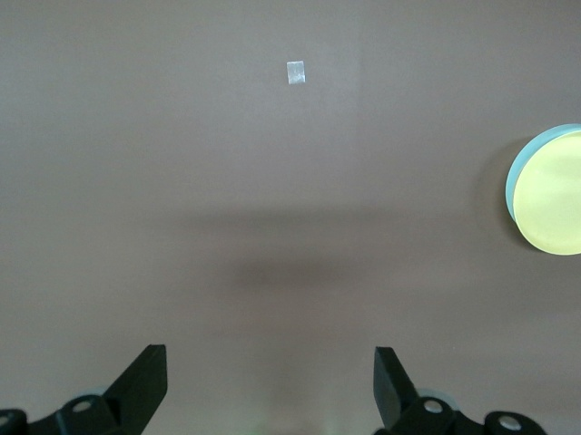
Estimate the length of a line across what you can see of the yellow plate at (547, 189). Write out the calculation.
True size ≈ 16.8 cm
Edges: (546, 143), (546, 251)
Size in pixels = 251 − 143 = 108 px
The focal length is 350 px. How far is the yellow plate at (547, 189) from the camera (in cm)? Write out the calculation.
Depth = focal length × true size ÷ size in pixels = 350 × 16.8 ÷ 108 = 54.4 cm
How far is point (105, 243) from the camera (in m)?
0.56
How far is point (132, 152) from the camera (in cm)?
53.1
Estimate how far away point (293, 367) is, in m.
0.61
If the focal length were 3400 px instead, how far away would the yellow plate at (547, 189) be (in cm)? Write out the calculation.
Depth = focal length × true size ÷ size in pixels = 3400 × 16.8 ÷ 108 = 528.9 cm
